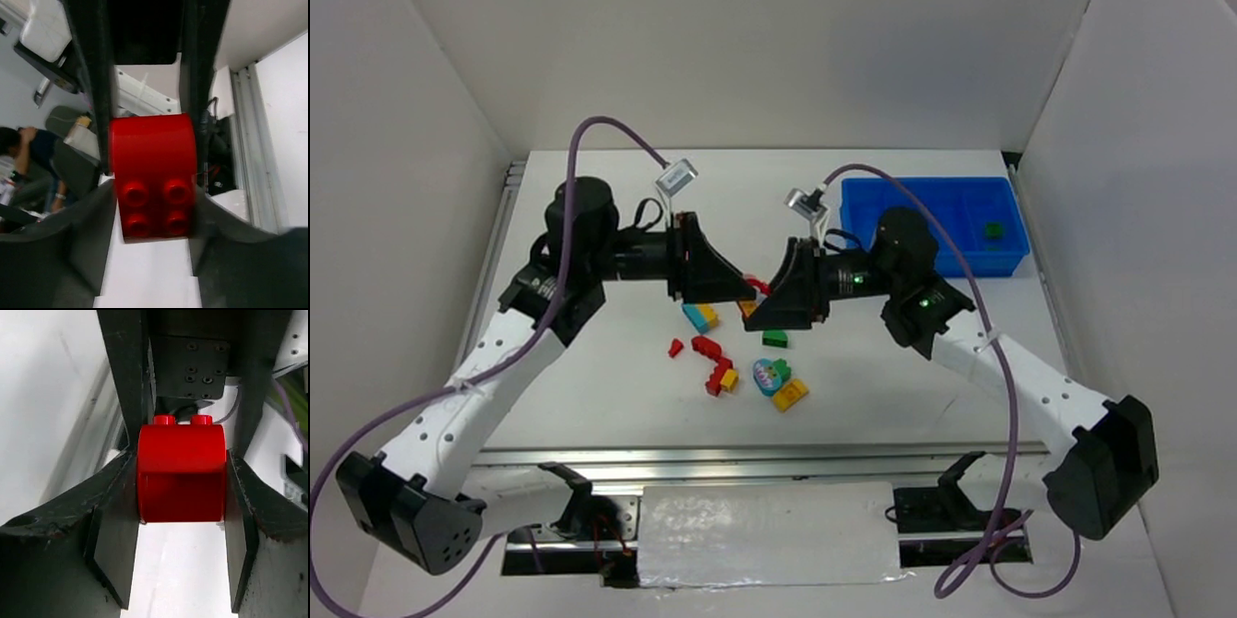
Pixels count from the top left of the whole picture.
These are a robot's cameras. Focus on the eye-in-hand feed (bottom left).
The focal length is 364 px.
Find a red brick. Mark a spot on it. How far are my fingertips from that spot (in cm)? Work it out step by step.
Where the fingertips would meet: pixel (182, 457), depth ≈ 14.9 cm
Red brick: pixel (182, 473), depth ≈ 13.1 cm
Ahead = object depth − fingertip depth = 13.1 − 14.9 = -1.8 cm
Right of the fingertips ≈ 0.1 cm
Down from the fingertips ≈ 0.4 cm
Distance = √(ahead² + right² + down²) = √((-1.8)² + 0.1² + 0.4²) = 1.8 cm
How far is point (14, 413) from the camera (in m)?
0.48
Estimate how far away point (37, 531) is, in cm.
6.4
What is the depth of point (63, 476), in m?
0.51
